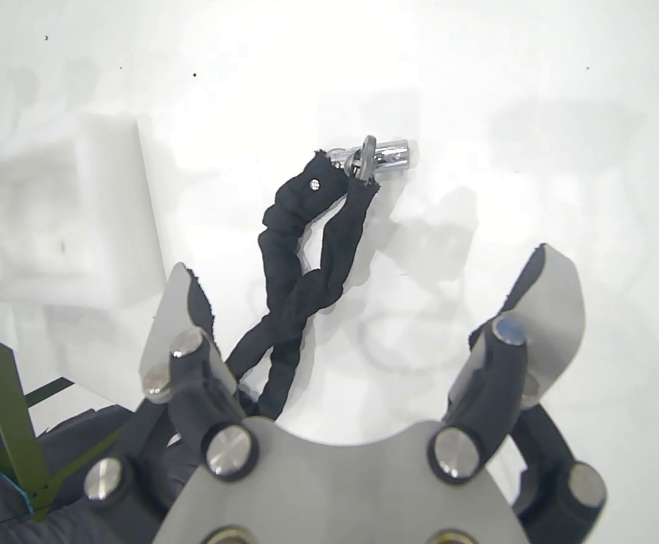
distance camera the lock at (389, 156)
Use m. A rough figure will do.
Its depth is about 0.18 m.
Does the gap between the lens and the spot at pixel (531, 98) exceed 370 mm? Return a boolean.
false
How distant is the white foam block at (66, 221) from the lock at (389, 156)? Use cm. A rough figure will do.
Just about 33 cm.
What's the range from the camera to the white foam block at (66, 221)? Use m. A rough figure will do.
Roughly 0.30 m from the viewpoint.
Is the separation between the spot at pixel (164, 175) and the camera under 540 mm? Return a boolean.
true
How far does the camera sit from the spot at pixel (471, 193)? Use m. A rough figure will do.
Around 0.18 m.
